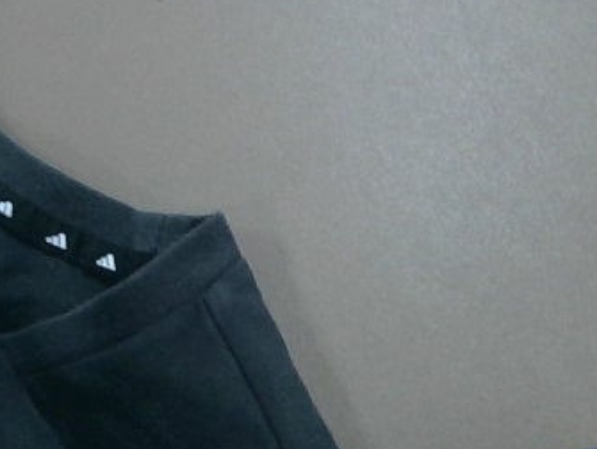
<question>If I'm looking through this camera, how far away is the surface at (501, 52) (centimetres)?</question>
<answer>Roughly 26.6 centimetres.</answer>
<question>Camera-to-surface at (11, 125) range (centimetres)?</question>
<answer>Roughly 27.0 centimetres.</answer>
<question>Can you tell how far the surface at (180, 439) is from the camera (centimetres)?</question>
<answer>Roughly 21.2 centimetres.</answer>
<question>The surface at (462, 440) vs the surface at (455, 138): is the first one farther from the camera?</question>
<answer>No.</answer>
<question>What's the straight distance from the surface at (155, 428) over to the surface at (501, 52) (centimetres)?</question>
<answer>Roughly 15.6 centimetres.</answer>
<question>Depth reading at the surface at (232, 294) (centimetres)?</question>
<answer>Roughly 22.9 centimetres.</answer>
